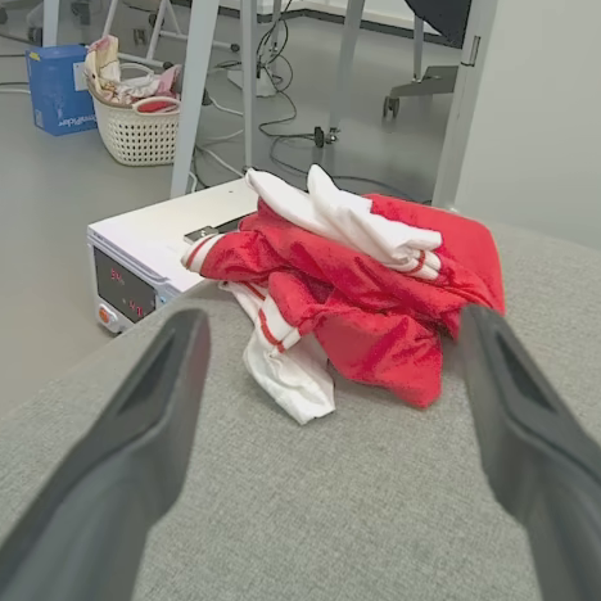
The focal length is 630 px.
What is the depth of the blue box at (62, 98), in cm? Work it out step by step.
True span ≈ 20.8 cm
Endpoints: (55, 46), (67, 133)
Apparent span = √((67 − 55)² + (133 − 46)²) = 88 px
Depth = focal length × true span / apparent span = 630 × 20.8 / 88 = 148.9 cm
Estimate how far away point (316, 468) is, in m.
0.281
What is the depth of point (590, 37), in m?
0.643
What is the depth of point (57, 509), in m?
0.069
